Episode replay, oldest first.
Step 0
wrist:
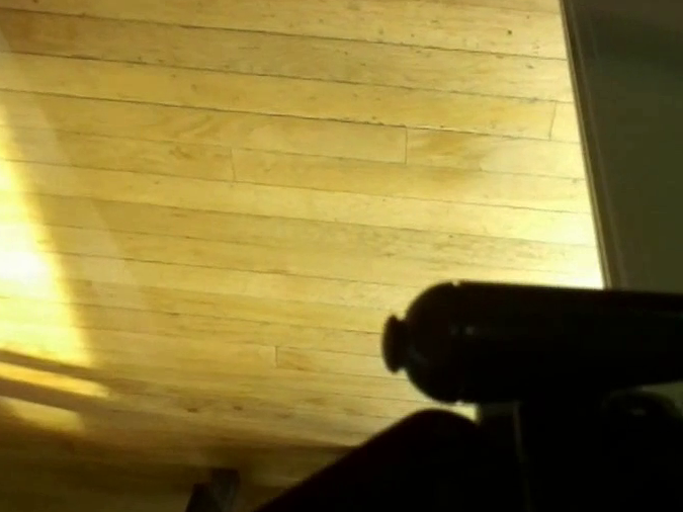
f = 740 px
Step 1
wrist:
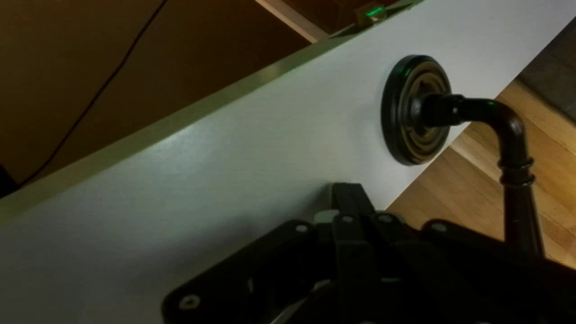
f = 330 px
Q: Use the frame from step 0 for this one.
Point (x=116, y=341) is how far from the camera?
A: ~1.70 m
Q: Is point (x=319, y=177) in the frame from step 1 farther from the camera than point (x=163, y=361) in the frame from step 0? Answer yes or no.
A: no
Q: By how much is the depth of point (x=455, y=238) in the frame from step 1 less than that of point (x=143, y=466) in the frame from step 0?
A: 1.90 m
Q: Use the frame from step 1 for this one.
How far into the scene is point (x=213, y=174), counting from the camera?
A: ~0.13 m
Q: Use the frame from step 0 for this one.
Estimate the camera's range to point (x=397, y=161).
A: ~1.27 m
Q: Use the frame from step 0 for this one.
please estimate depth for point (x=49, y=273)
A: ~1.59 m
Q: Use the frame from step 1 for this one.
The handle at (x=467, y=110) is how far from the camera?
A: ~0.17 m
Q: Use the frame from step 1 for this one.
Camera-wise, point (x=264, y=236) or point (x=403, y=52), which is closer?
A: point (x=264, y=236)
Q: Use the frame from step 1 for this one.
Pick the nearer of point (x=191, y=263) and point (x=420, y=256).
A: point (x=420, y=256)
